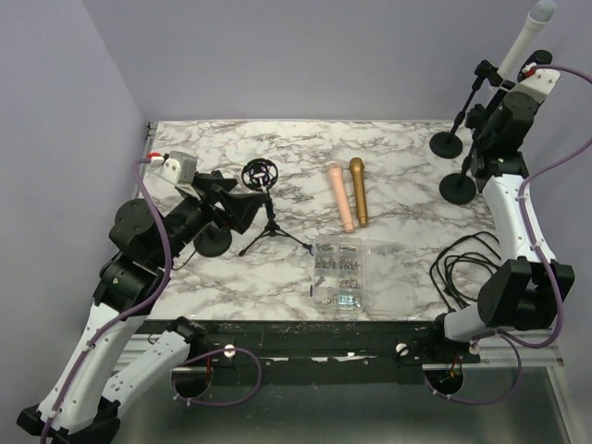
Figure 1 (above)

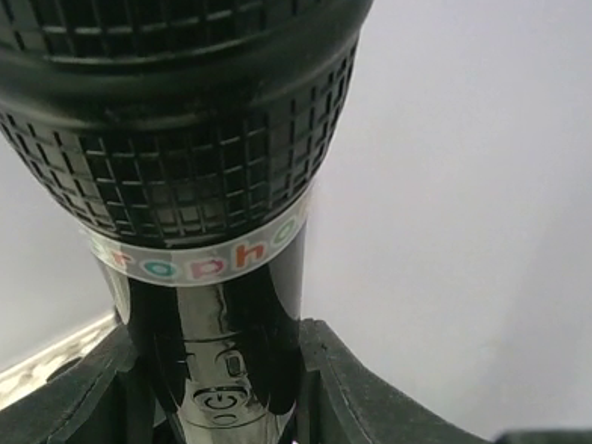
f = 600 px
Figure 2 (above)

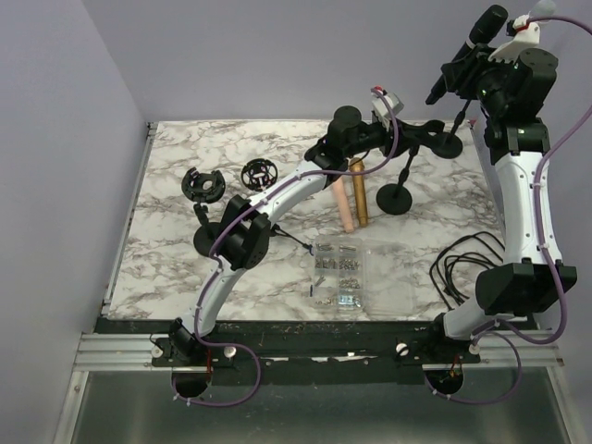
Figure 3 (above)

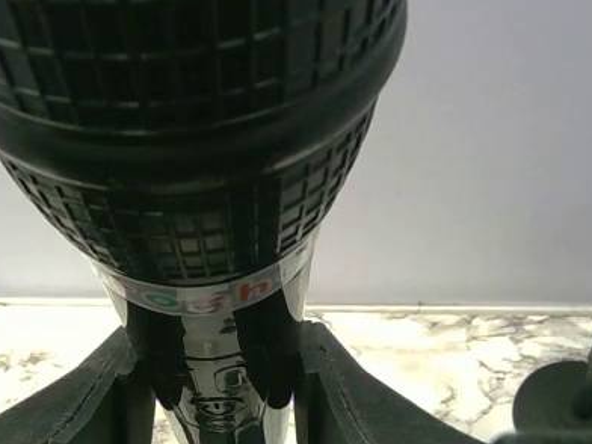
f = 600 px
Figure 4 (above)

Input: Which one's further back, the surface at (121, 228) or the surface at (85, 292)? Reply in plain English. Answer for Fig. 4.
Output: I think the surface at (85, 292).
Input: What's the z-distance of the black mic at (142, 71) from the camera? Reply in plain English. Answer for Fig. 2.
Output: Somewhere near 0.056 m.
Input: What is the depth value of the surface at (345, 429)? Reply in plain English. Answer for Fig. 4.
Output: That's 0.077 m.
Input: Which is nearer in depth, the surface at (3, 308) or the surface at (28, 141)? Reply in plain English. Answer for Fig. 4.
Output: The surface at (28, 141) is nearer the lens.
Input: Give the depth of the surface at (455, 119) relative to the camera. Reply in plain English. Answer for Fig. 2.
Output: Somewhere near 0.282 m.
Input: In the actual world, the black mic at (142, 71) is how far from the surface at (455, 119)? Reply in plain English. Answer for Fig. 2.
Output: I get 0.244 m.
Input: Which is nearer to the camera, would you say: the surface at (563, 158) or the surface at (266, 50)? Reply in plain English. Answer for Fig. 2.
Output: the surface at (266, 50)
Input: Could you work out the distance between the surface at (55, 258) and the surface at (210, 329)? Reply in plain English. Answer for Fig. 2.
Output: Around 0.467 m.
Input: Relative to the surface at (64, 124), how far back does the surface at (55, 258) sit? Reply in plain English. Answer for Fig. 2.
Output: The surface at (55, 258) sits 0.459 m further back.
